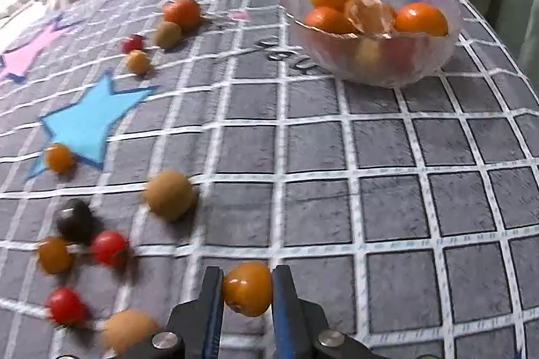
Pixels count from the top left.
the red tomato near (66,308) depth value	0.14 m
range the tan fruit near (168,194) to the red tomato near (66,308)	0.08 m
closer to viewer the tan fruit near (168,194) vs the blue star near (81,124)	The tan fruit
